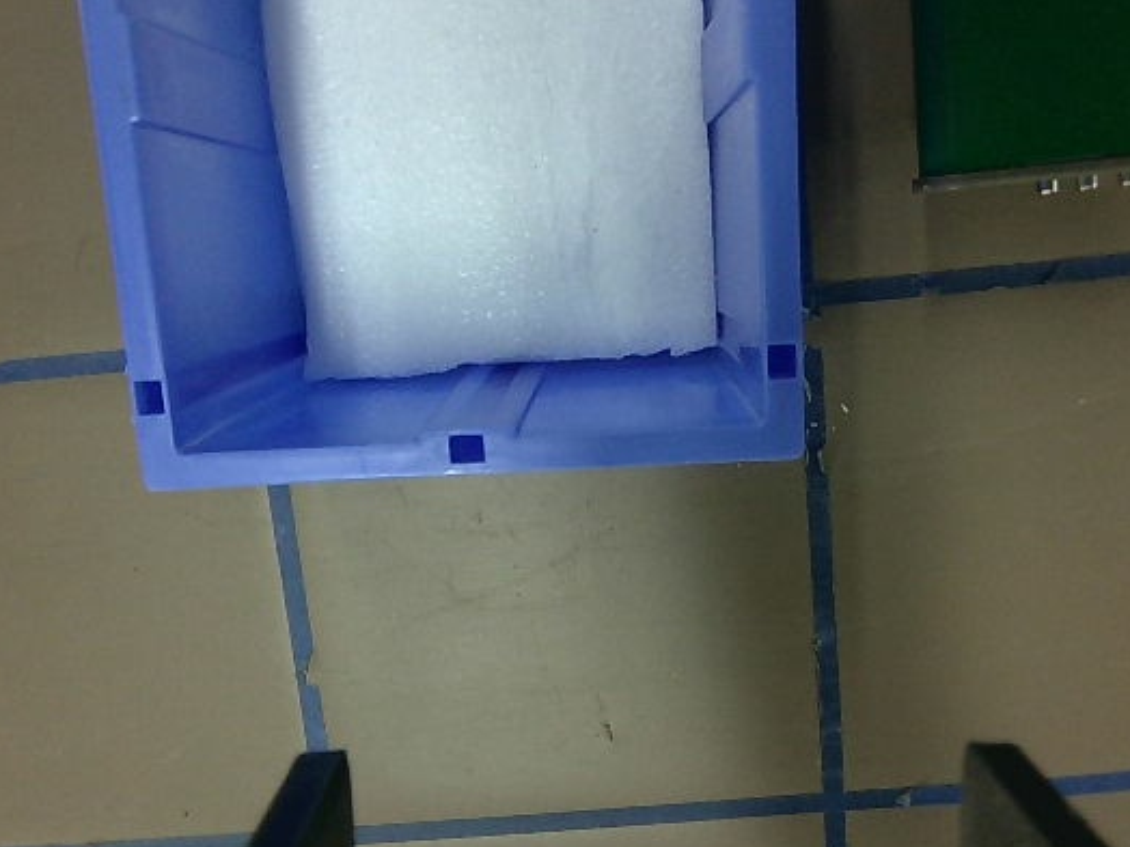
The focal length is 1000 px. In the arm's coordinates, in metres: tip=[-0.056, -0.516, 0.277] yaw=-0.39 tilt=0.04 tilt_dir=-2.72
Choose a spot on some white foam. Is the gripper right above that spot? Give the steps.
White foam: at (486, 52)
Spot straight below the gripper: (621, 452)
Error right in the image ≈ -0.049 m
Error up in the image ≈ 0.162 m
Image right, in the arm's axes = (cos(yaw), sin(yaw)) = (cos(-0.39), sin(-0.39)) = (0.925, -0.380)
Image up, in the arm's axes = (-sin(yaw), cos(yaw)) = (0.380, 0.925)
Move = error right * image right + error up * image up = -0.049 * (0.925, -0.380) + 0.162 * (0.380, 0.925) = (0.016, 0.168) m
New position = tip + move = (-0.056, -0.516) + (0.016, 0.168) = (-0.040, -0.348) m
Distance to move = sqrt(0.016^2 + 0.168^2) = 0.169 m
Lined up (within 0.02 m)? 0.169 >= 0.02, so no
